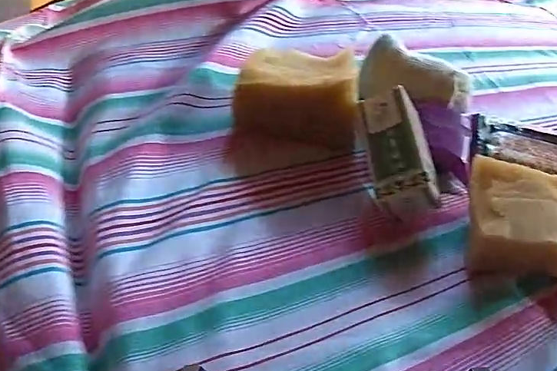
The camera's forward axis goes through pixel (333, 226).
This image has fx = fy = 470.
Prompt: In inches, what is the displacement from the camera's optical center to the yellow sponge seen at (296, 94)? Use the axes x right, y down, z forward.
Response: [-0.8, -3.6, 10.5]

